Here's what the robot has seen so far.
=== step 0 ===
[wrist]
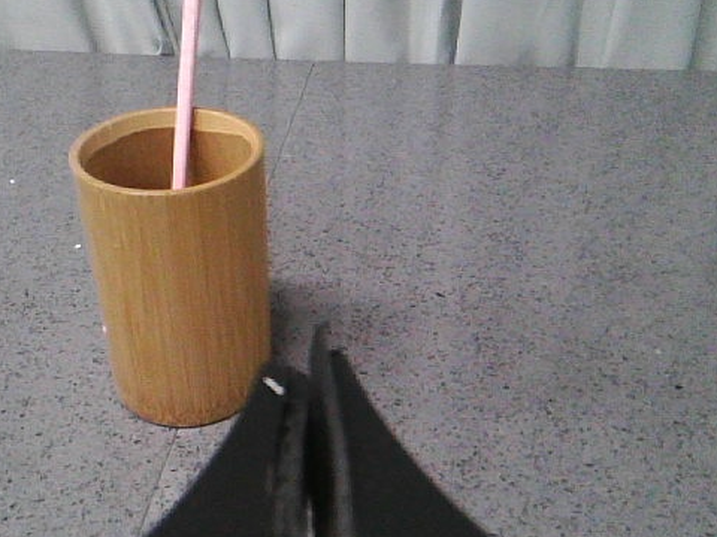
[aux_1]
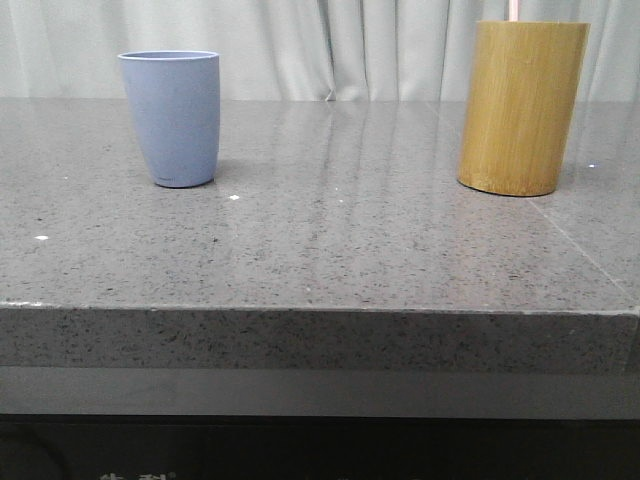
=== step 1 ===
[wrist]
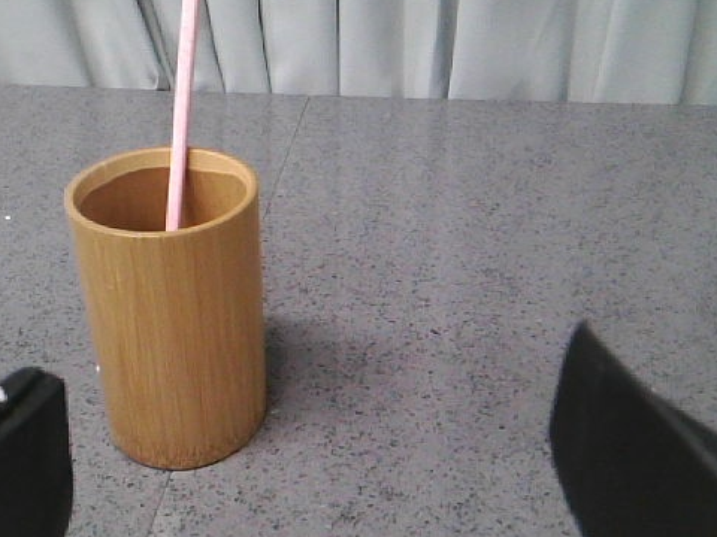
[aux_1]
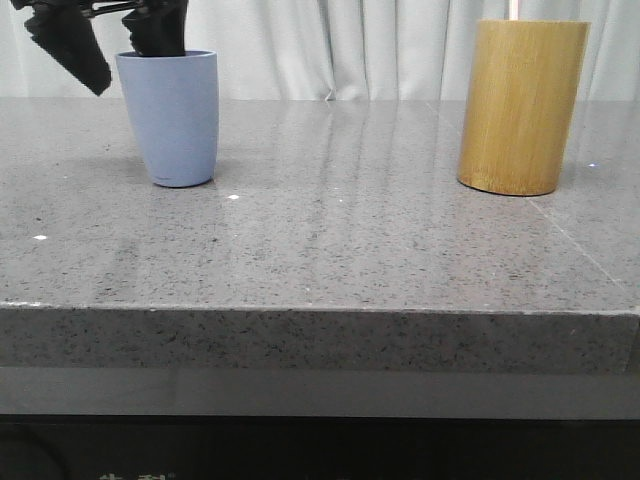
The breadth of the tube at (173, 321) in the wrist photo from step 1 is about 74 mm.
